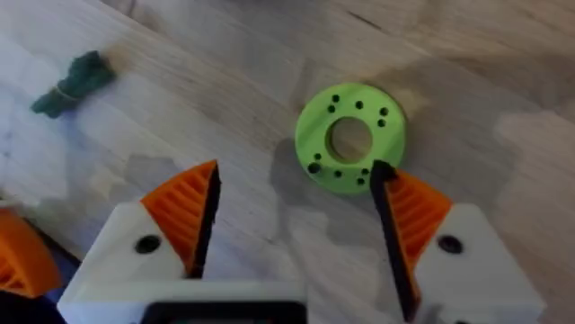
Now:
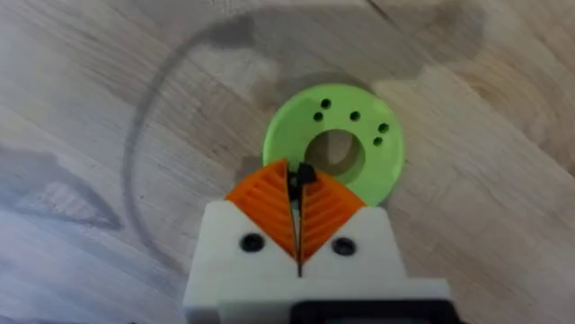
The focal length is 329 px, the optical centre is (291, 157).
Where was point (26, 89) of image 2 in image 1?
[159, 118]
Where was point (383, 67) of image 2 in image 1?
[383, 65]
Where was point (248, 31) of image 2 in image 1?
[281, 59]
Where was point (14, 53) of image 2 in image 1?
[154, 98]
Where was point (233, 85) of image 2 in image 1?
[275, 98]
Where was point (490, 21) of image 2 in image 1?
[470, 11]
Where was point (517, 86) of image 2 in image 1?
[514, 60]
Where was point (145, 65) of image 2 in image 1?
[221, 93]
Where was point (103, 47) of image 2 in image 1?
[197, 85]
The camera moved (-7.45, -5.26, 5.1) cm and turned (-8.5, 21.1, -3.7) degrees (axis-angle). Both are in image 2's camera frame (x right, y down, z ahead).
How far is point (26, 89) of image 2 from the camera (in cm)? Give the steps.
Match in image 1: (159, 118)
Lens distortion: small
With the camera's turn undone = (159, 118) rotated by (8.5, -21.1, 3.7) degrees = (-19, 33)
Parallax in y = 33 − 89 = -56 px
Pixels from centre = 33 − 157 = -124 px
Depth = (focal length × move down − pixels from centre × move ahead) ÷ parallax = (329 × (-5.26) − (-124) × 5.1) ÷ (-56) = (-1730.54 − (-632.4)) ÷ (-56) = -1098.14 ÷ (-56) = 19.6 cm
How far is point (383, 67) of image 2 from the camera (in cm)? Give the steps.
Match in image 1: (383, 65)
Lens distortion: small
With the camera's turn undone = (383, 65) rotated by (8.5, -21.1, 3.7) degrees = (268, 16)
Parallax in x = 268 − 383 = -115 px
Pixels from centre = 268 − 291 = -23 px
Depth = (focal length × move right − pixels from centre × move ahead) ÷ parallax = (329 × (-7.45) − (-23) × 5.1) ÷ (-115) = (-2451.05 − (-117.3)) ÷ (-115) = -2333.75 ÷ (-115) = 20.3 cm
